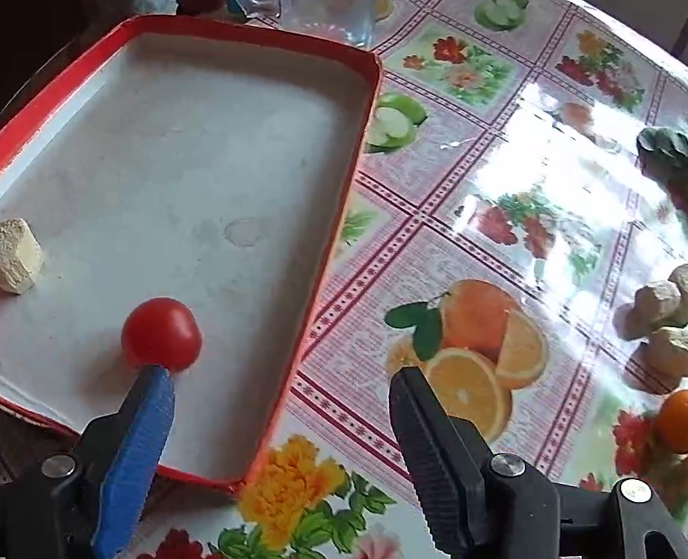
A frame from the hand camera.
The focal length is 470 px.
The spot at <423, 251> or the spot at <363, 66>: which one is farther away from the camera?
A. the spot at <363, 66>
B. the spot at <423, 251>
A. the spot at <363, 66>
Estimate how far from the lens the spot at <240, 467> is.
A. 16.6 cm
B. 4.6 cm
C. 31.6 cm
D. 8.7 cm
A. 16.6 cm
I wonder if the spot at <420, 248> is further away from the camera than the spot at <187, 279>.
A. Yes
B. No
A. Yes
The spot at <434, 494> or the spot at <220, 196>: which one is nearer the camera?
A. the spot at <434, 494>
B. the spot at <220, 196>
A. the spot at <434, 494>
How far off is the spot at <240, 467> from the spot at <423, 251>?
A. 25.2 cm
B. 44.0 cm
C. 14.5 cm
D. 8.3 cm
C. 14.5 cm
